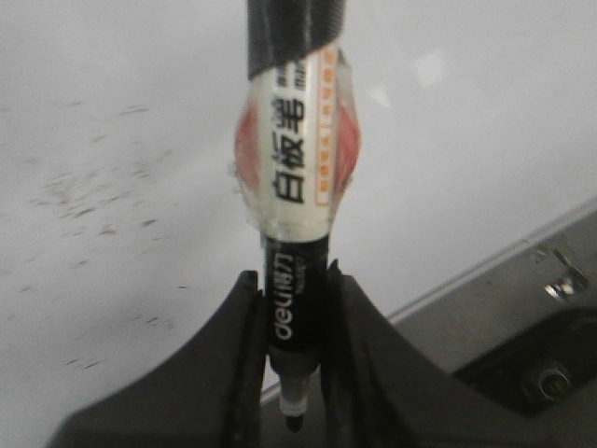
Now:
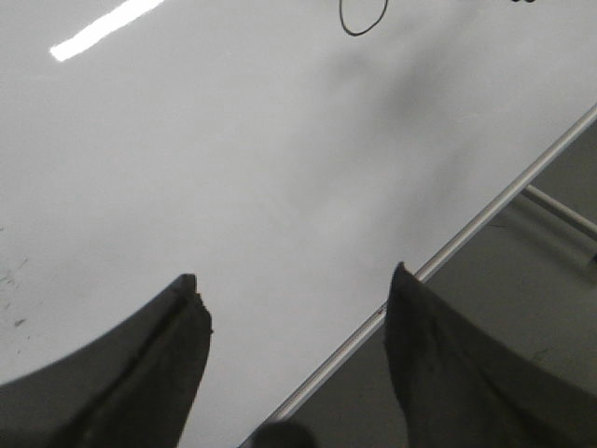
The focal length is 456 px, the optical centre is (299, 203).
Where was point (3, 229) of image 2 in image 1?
[139, 112]
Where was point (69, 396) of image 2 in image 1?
on the gripper
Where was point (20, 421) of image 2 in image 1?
on the gripper
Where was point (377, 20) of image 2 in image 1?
out of view
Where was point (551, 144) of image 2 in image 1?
out of view
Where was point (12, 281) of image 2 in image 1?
[145, 179]
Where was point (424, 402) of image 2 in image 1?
on the gripper
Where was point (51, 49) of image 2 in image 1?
out of view
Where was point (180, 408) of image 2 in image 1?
on the gripper
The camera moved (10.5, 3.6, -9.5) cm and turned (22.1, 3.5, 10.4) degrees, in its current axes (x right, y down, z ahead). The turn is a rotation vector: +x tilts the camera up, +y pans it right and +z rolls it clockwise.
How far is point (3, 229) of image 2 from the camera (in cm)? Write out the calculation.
In image 1: (139, 112)
Lens distortion: small
With the camera's turn undone = (139, 112) rotated by (-22.1, -3.5, -10.4) degrees = (107, 324)
Disparity in x = 107 − 3 = 104 px
Pixels from centre = 107 − 299 = -192 px
Depth = (focal length × move right − pixels from centre × move ahead) ÷ disparity = (456 × 10.5 − (-192) × (-9.5)) ÷ 104 = (4788 − 1824) ÷ 104 = 2964 ÷ 104 = 28.5 cm
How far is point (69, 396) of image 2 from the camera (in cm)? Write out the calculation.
In image 1: it moves with the camera, so can't triangulate
Depth by eye ≈ 6.7 cm
